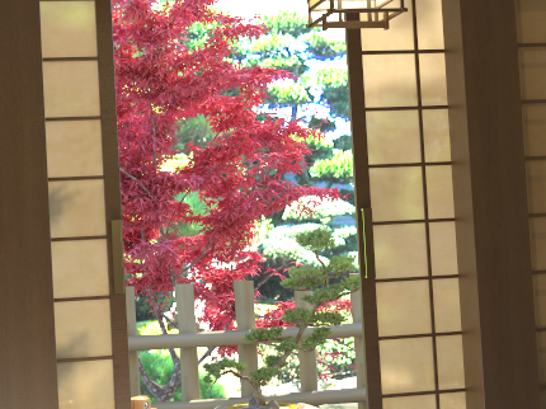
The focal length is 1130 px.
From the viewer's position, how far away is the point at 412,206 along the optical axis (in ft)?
16.5

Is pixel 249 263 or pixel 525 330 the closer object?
pixel 525 330

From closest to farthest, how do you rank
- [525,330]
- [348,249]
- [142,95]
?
1. [525,330]
2. [142,95]
3. [348,249]

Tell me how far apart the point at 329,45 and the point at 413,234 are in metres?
6.60

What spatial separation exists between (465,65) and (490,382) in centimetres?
135

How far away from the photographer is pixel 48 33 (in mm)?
4634

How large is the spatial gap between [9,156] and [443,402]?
2166 mm

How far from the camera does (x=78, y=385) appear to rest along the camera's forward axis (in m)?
4.60

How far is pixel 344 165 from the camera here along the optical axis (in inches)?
447

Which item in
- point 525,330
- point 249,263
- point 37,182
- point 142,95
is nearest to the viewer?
point 37,182

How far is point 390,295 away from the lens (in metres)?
4.97

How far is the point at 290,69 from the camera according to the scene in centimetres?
1132

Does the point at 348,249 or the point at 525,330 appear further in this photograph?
the point at 348,249

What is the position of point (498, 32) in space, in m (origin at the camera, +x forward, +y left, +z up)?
(4.93, -0.96, 0.74)

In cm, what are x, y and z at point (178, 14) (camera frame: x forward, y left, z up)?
(689, 58, 117)

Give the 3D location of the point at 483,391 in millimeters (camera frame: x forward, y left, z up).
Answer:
(4849, -883, -791)

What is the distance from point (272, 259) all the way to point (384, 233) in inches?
248

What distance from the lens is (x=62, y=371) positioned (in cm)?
459

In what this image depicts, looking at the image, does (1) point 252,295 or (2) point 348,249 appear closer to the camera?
(1) point 252,295

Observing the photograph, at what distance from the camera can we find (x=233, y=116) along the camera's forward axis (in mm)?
8281

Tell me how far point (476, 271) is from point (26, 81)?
2043 mm

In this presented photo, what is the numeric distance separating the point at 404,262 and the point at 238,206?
3336mm

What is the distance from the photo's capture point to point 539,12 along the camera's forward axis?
5.09 meters
